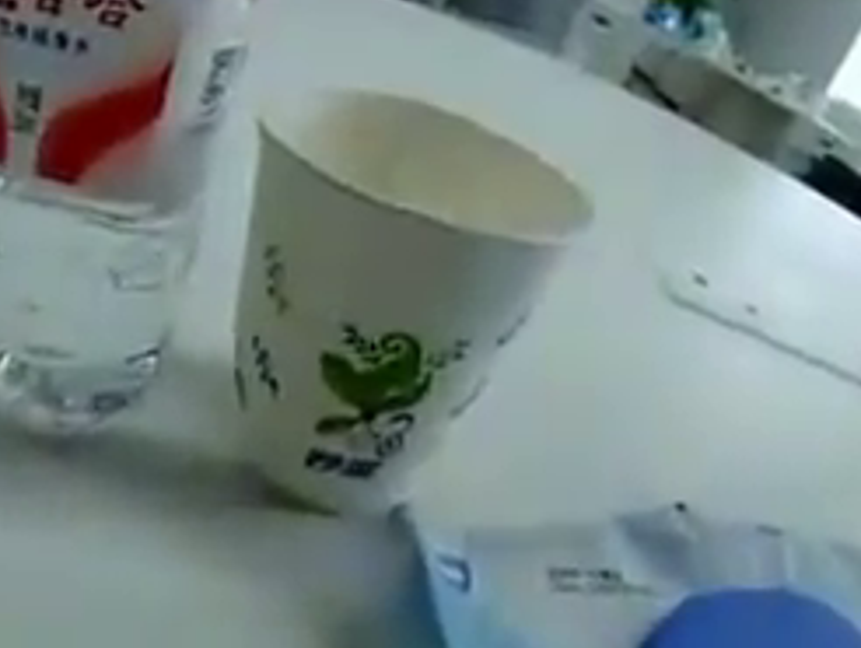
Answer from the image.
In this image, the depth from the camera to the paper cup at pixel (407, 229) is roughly 12 cm.
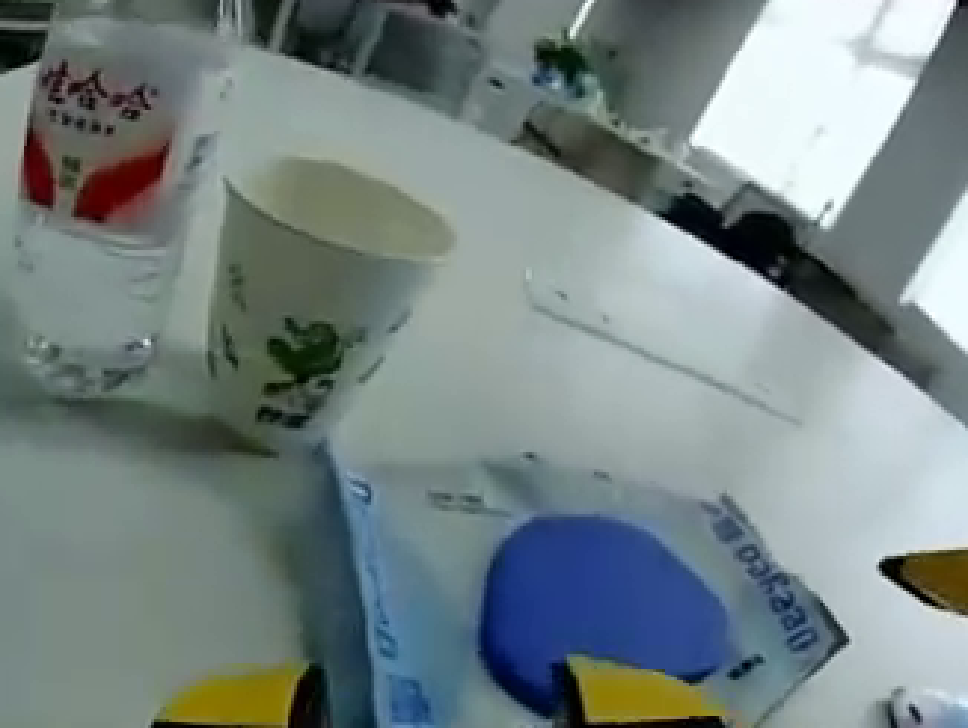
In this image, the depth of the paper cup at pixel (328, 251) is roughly 16 cm.
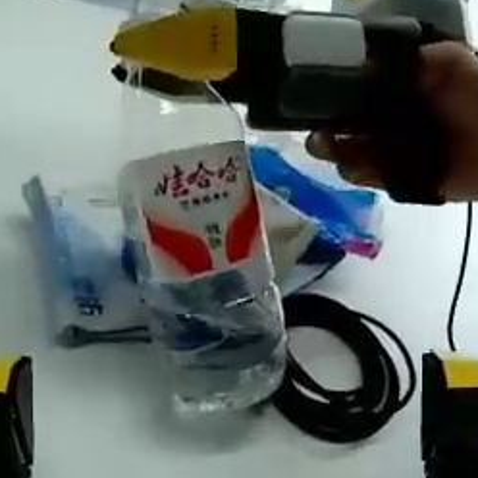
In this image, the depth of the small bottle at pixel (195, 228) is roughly 15 cm.
